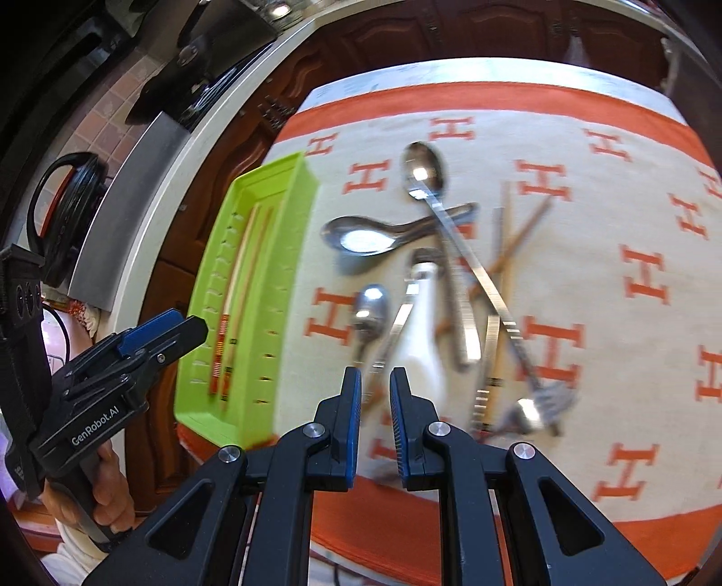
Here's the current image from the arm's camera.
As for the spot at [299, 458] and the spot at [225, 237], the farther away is the spot at [225, 237].
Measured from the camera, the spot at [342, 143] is 30 cm away.
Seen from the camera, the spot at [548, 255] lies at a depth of 18 cm.
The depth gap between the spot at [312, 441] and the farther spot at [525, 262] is 11 cm.
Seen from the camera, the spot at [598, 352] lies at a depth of 14 cm.
